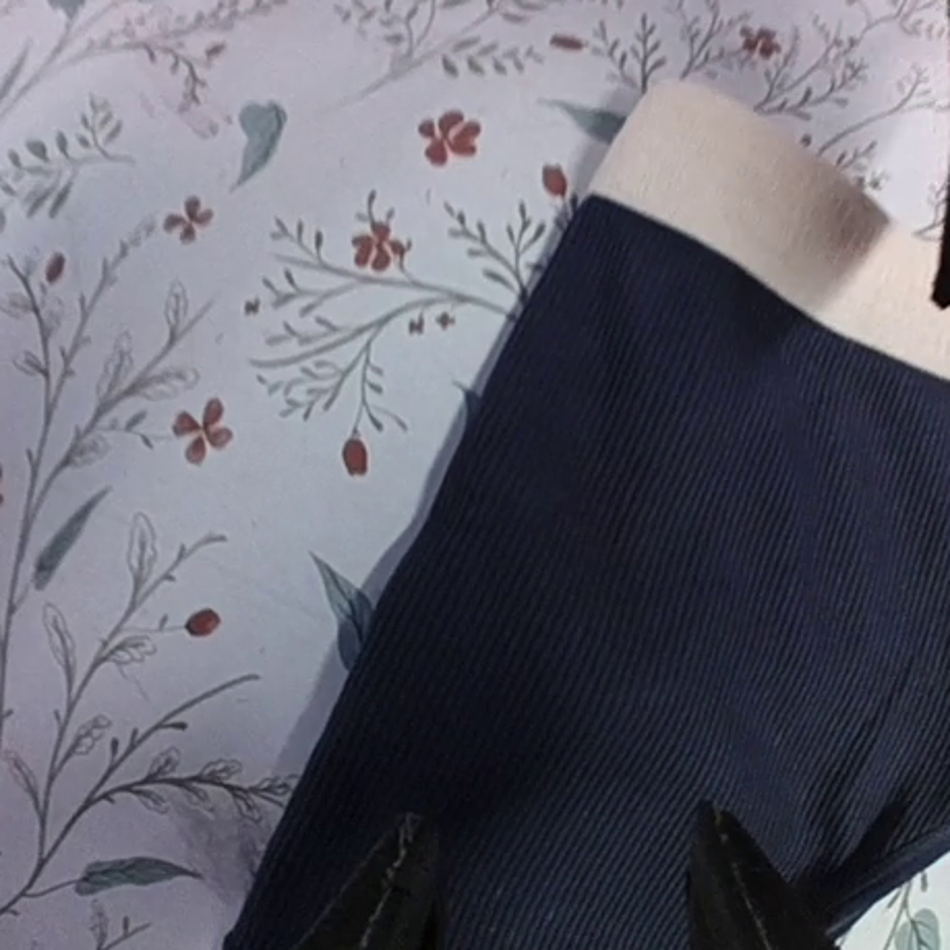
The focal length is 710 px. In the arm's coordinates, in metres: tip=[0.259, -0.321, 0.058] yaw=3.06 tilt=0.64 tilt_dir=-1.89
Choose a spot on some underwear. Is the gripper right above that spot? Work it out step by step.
Underwear: pixel (721, 563)
Where the gripper would land: (531, 776)
Gap right in the image ≈ 0.043 m
Gap up in the image ≈ 0.045 m
Image right, in the arm's axes = (cos(yaw), sin(yaw)) = (cos(3.06), sin(3.06)) = (-0.997, 0.082)
Image up, in the arm's axes = (-sin(yaw), cos(yaw)) = (-0.082, -0.997)
Move = gap right × image right + gap up × image up = 0.043 × (-0.997, 0.082) + 0.045 × (-0.082, -0.997) = (-0.047, -0.041) m
Goal = tip + move = (0.259, -0.321) + (-0.047, -0.041) = (0.212, -0.362) m
Length of the move = √((-0.047)² + (-0.041)²) = 0.062 m
Lined up (within 0.02 m)? 0.062 ≥ 0.02, so no
